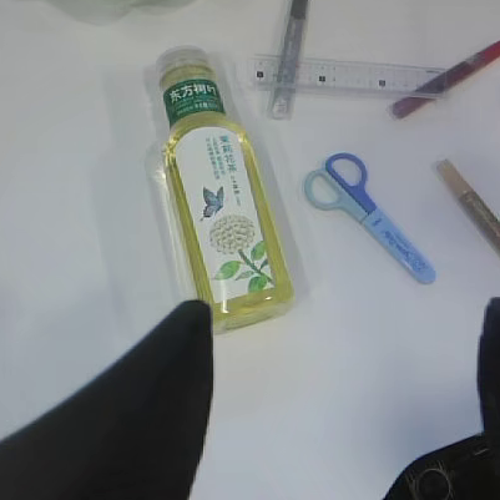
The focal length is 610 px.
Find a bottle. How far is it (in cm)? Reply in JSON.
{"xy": [240, 272], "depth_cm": 37.7}
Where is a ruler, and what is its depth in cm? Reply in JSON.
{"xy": [328, 76], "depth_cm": 50.9}
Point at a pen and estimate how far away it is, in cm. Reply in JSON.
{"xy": [498, 235], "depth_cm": 46.8}
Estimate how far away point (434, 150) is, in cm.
50.1
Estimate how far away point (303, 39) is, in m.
0.522
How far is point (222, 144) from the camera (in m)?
0.407
